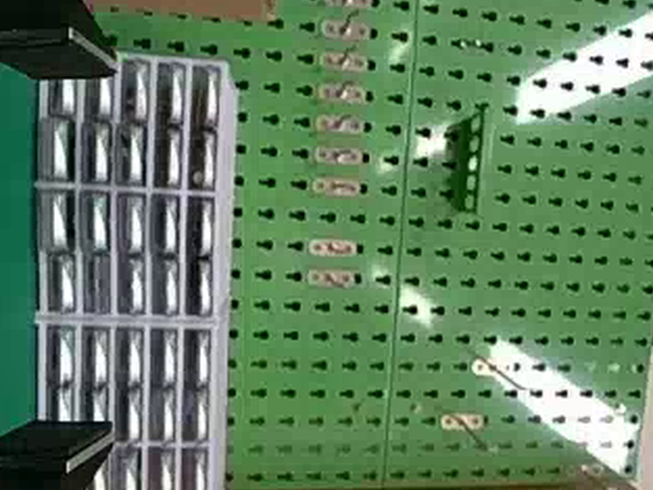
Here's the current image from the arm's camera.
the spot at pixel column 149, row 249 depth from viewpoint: 588 mm
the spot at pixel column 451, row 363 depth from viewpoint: 776 mm
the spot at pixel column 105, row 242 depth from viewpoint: 592 mm
